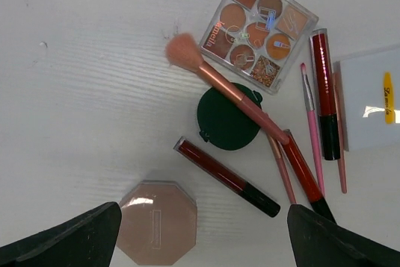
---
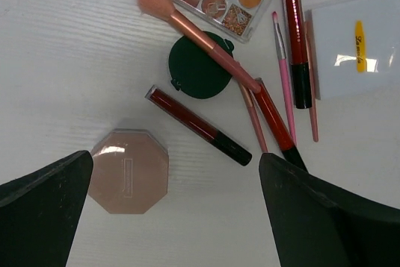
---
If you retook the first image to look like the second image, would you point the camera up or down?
Down
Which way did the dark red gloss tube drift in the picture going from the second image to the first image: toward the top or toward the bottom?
Toward the bottom
